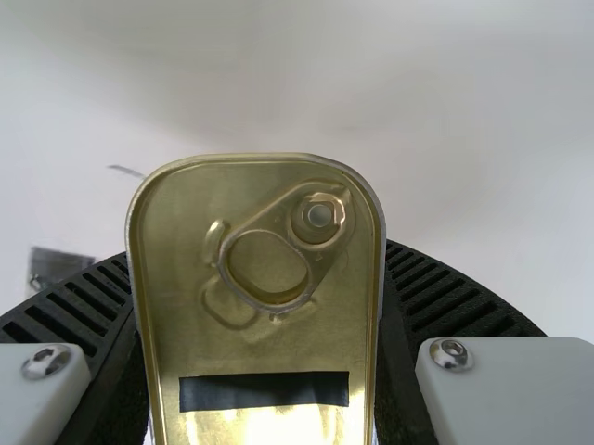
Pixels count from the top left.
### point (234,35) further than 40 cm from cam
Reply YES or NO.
NO

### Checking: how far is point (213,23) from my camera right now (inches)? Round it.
8 in

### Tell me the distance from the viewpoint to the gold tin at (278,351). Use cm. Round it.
8 cm

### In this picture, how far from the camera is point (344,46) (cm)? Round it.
21 cm

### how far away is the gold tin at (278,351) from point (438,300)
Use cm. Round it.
4 cm

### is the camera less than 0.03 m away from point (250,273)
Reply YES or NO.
NO

